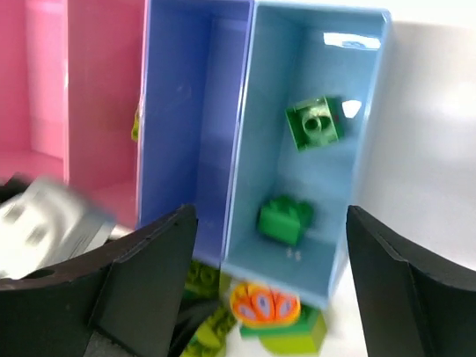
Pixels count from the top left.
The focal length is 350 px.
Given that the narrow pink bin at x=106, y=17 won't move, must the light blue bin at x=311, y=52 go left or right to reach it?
left

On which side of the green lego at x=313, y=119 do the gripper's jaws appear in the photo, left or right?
left

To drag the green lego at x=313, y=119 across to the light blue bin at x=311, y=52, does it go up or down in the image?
up

